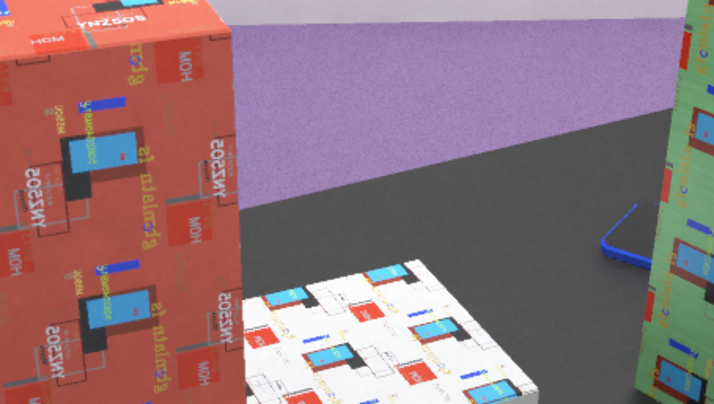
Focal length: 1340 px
[INFO] depth reading for the spot at (304, 272): 0.856 meters
[INFO] the spot at (117, 57) depth from viewpoint: 0.359 meters
[INFO] camera range to the spot at (579, 135): 1.033 meters
[INFO] the spot at (662, 283)-the spot at (359, 239) closer to camera: the spot at (662, 283)
[INFO] range to the spot at (658, 363): 0.730 meters
[INFO] the spot at (255, 46) camera distance: 2.954 meters
[INFO] distance between the spot at (662, 283) and the spot at (255, 46): 2.310 meters
